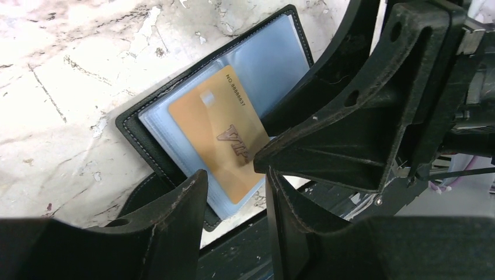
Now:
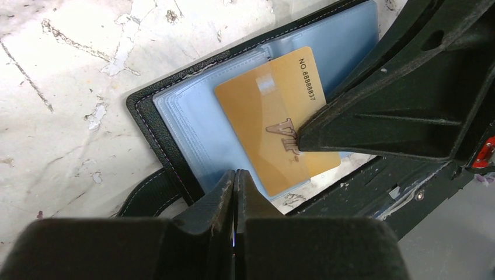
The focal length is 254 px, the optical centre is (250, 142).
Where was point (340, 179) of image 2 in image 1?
[304, 184]
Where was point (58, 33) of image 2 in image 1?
[75, 65]
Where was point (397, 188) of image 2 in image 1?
[358, 194]
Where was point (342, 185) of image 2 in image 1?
[306, 190]
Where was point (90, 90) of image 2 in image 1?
[96, 106]
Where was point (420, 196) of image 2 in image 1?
[379, 202]
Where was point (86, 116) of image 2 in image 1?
[91, 127]
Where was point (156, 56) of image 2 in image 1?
[148, 81]
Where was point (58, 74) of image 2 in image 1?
[72, 95]
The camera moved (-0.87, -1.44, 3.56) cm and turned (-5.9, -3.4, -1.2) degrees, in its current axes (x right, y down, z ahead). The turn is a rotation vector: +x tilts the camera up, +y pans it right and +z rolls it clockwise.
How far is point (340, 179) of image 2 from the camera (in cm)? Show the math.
Same point in image 1: (304, 184)
Lens distortion: small
With the camera's turn undone = (304, 184) rotated by (5.9, 3.4, 1.2) degrees = (319, 159)
Disparity in x = 319 − 340 = -21 px
Pixels from centre = 319 − 250 = 69 px
Depth = (focal length × move right − pixels from centre × move ahead) / disparity = (254 × (-0.87) − 69 × 3.56) / (-21) = (-220.98 − 245.64) / (-21) = -466.62 / (-21) = 22.2 cm
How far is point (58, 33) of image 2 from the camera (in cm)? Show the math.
Same point in image 1: (75, 65)
Lens distortion: small
With the camera's turn undone = (75, 65) rotated by (5.9, 3.4, 1.2) degrees = (92, 35)
Disparity in x = 92 − 58 = 34 px
Pixels from centre = 92 − 250 = -158 px
Depth = (focal length × move right − pixels from centre × move ahead) / disparity = (254 × (-0.87) − (-158) × 3.56) / 34 = (-220.98 − (-562.48)) / 34 = 341.5 / 34 = 10.0 cm
